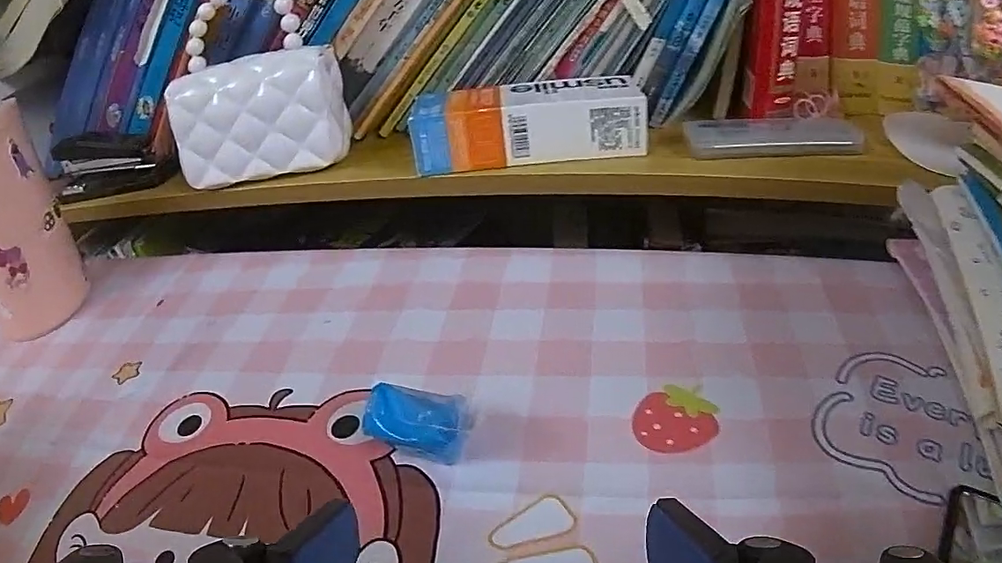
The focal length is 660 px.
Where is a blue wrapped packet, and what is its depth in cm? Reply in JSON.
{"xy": [416, 420], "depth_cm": 25.7}
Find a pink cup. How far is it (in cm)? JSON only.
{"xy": [6, 227], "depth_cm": 34.6}
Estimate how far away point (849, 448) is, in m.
0.251
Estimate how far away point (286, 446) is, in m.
0.289
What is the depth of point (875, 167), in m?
0.359
